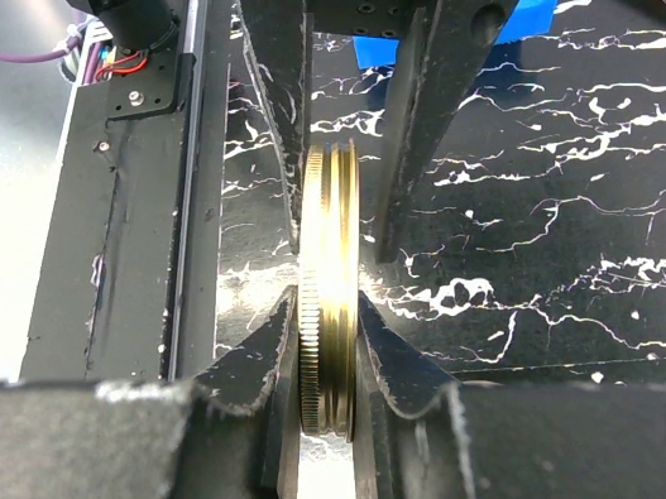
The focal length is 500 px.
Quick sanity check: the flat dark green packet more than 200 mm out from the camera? This image doesn't seem to have a flat dark green packet in it.
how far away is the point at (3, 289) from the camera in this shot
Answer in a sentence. I'd estimate 418 mm.
